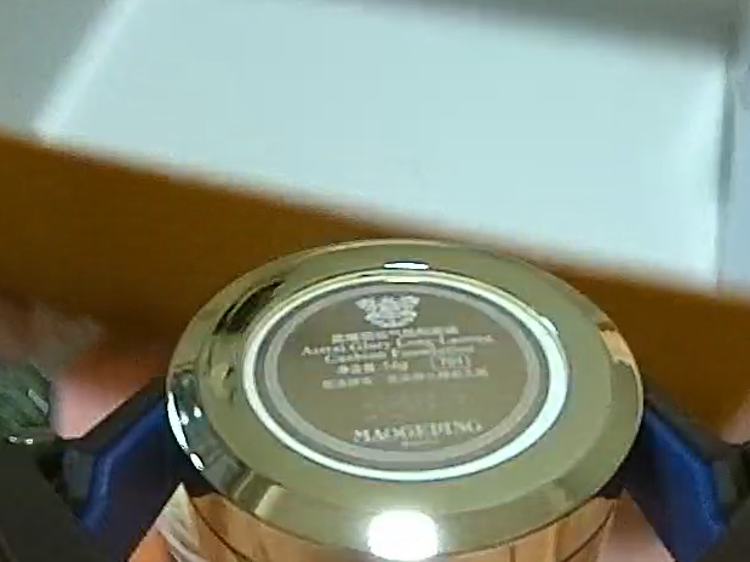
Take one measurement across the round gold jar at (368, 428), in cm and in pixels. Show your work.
Real size ≈ 6.1 cm
Opposite edges: (172, 428), (639, 428)
Size in pixels = 639 − 172 = 467 px
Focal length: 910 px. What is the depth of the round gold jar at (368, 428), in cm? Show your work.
Depth = focal length × real size ÷ size in pixels = 910 × 6.1 ÷ 467 = 11.9 cm
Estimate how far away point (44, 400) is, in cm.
29.3
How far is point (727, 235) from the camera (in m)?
0.321
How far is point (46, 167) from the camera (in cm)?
23.6
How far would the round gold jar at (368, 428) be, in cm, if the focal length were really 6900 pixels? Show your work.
Depth = focal length × real size ÷ size in pixels = 6900 × 6.1 ÷ 467 = 90.1 cm
